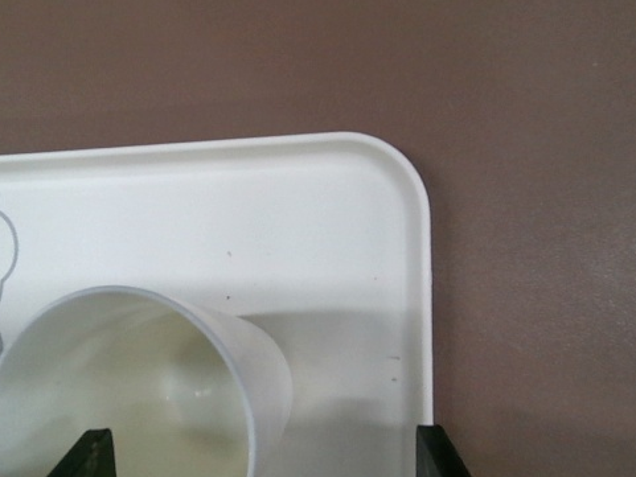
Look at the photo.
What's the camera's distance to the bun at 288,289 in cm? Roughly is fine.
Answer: This photo doesn't show any bun.
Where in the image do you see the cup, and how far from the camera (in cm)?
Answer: 126,420, 19 cm
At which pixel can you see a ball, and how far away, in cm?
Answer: I can't spot any ball.
